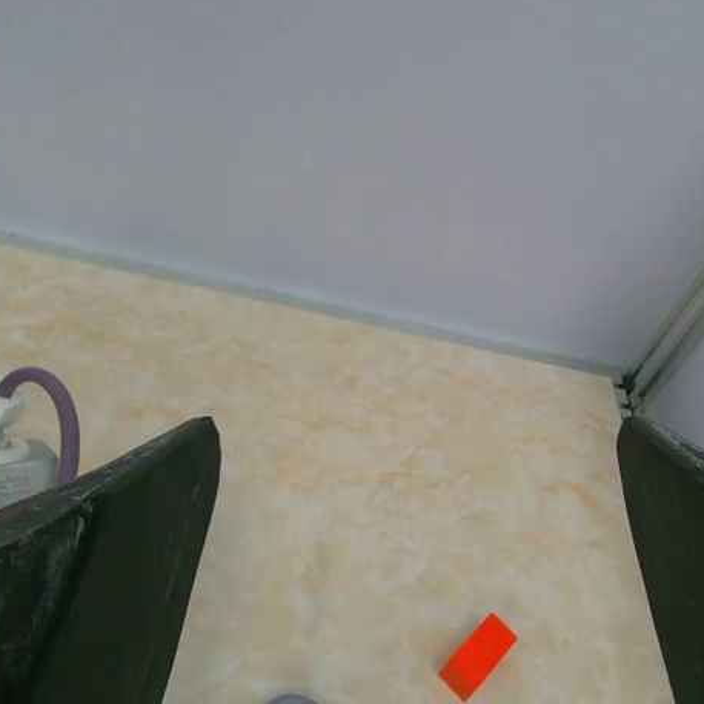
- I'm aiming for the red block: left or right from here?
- Right
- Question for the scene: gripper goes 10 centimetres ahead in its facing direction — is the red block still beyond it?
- No
